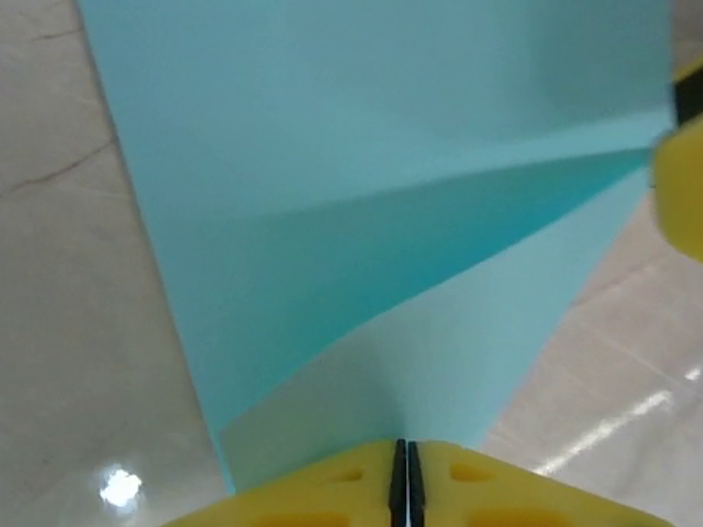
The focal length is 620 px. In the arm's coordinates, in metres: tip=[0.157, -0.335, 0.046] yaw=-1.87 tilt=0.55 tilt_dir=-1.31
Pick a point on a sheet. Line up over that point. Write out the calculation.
Sheet: pixel (380, 96)
Where the gripper would land: (333, 397)
Gap right in the image ≈ 0.010 m
Gap up in the image ≈ 0.057 m
Image right, in the arm's axes = (cos(yaw), sin(yaw)) = (cos(-1.87), sin(-1.87)) = (-0.295, -0.956)
Image up, in the arm's axes = (-sin(yaw), cos(yaw)) = (0.956, -0.295)
Move = gap right * image right + gap up * image up = 0.010 * (-0.295, -0.956) + 0.057 * (0.956, -0.295) = (0.052, -0.026) m
Target = tip + move = (0.157, -0.335) + (0.052, -0.026) = (0.209, -0.361) m
Length of the move = sqrt(0.052^2 + (-0.026)^2) = 0.058 m
Already lined up (within 0.02 m)? 0.058 >= 0.02, so no
